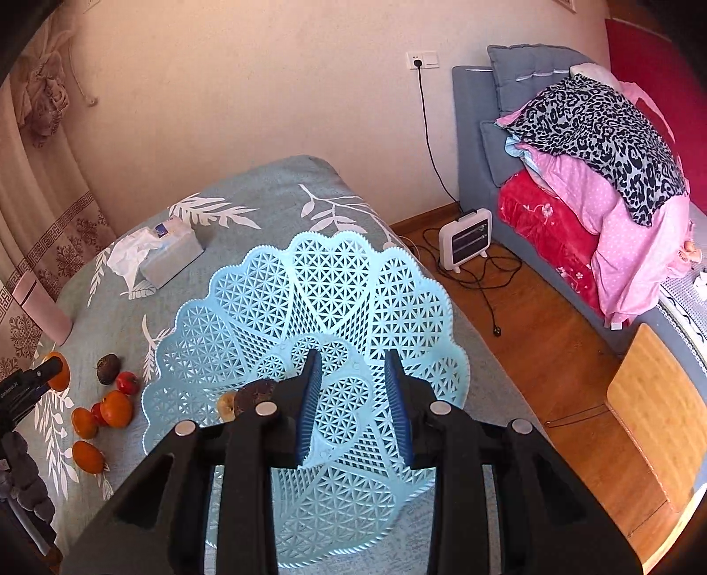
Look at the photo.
Prompt: So how far away from us is point (458,159) in this picture?
Response: 1266 millimetres, roughly.

Prompt: Give the depth of point (545,342) relative to the camera.
Response: About 874 millimetres.

Prompt: How far does point (435,112) lie from the point of view of this shot?
Response: Roughly 1068 millimetres from the viewpoint.

Prompt: Nearer to camera: point (205,101), or point (462,305)?
Response: I'd say point (205,101).

Prompt: Estimate how far point (545,342) lies from point (267,262) in the physical scene.
Response: Estimated: 1101 millimetres.

Prompt: what is distance between point (458,159) and point (479,312)
Response: Close to 831 millimetres.

Prompt: distance from point (205,101) to point (435,112)?
Response: Approximately 1021 millimetres.

